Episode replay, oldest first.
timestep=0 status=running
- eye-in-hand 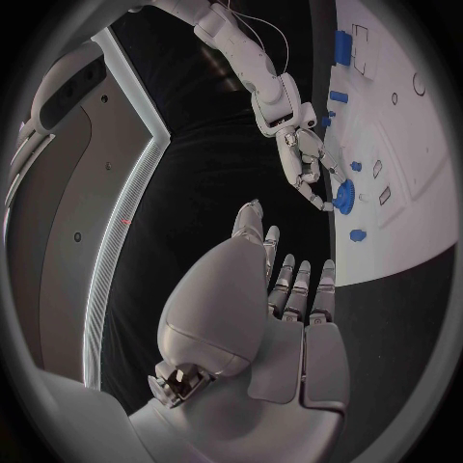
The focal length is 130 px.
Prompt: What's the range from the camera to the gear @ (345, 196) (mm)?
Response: 194 millimetres

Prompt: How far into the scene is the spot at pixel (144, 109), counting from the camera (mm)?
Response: 1012 millimetres

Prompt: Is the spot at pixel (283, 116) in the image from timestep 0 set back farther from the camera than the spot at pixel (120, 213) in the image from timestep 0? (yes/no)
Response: No

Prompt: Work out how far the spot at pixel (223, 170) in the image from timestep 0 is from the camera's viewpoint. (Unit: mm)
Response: 891 millimetres

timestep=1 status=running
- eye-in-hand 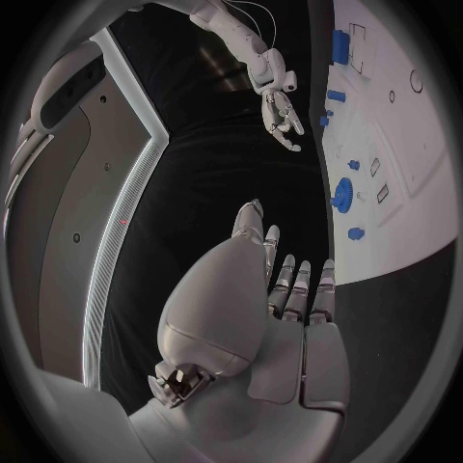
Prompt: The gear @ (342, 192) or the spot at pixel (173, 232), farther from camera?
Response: The spot at pixel (173, 232)

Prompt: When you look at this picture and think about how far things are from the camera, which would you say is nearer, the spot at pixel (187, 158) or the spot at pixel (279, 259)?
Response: The spot at pixel (279, 259)

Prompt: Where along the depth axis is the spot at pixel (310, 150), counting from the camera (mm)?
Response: 743 millimetres

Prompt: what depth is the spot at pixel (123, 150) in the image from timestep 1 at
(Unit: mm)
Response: 979 millimetres

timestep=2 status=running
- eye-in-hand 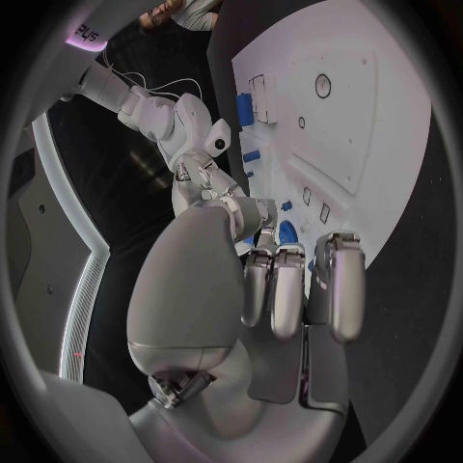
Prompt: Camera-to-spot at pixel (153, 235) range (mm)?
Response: 1036 millimetres

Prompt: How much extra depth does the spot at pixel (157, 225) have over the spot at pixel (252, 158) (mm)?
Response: 849 millimetres

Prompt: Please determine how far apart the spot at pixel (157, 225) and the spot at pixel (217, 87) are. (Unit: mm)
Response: 1045 millimetres

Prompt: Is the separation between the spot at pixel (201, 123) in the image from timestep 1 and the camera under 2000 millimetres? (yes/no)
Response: Yes

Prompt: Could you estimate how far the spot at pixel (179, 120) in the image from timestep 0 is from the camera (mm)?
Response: 1205 millimetres

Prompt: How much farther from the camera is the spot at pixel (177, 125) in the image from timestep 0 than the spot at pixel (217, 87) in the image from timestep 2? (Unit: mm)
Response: 841 millimetres

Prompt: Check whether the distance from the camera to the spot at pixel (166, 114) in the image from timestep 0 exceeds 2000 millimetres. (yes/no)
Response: No

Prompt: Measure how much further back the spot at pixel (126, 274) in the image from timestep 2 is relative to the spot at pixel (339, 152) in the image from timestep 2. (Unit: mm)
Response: 749 millimetres

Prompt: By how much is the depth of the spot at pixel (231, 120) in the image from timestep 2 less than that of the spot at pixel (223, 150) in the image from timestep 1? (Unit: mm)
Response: 559 millimetres

